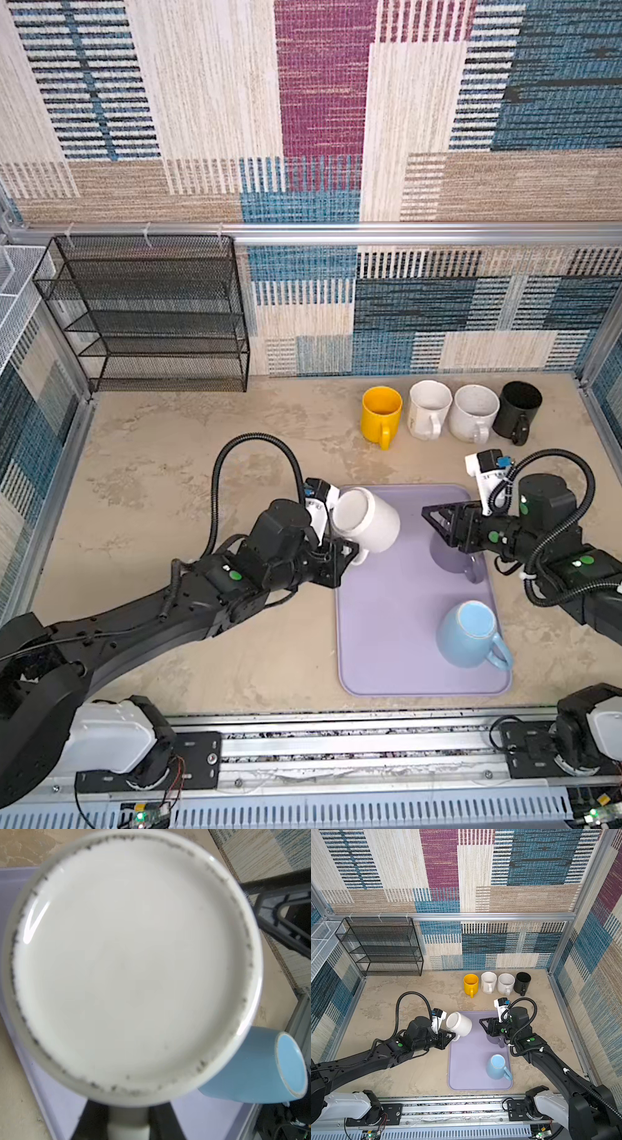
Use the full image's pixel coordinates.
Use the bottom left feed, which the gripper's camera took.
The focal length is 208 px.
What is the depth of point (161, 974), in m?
0.062
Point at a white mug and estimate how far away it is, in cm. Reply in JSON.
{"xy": [130, 967], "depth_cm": 6.2}
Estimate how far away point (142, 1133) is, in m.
0.067
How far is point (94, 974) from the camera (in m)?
0.062
